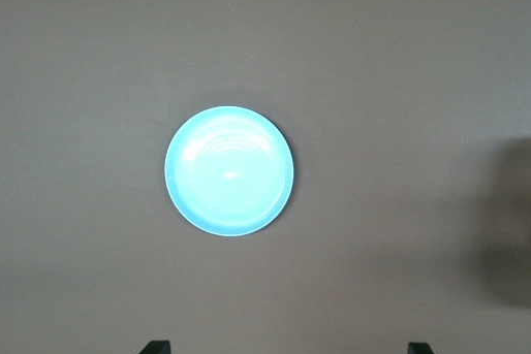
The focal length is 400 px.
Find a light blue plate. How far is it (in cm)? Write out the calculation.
Location: (229, 158)
Edges: (228, 106), (228, 235)
Span in the image = 235 - 106 = 129 px
Actual span ≈ 18.6 cm
Distance = focal length × actual span / span in the image = 400 × 18.6 / 129 = 57.7 cm
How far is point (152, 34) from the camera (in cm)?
57.1
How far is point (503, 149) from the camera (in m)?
0.58
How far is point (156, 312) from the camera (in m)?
0.62
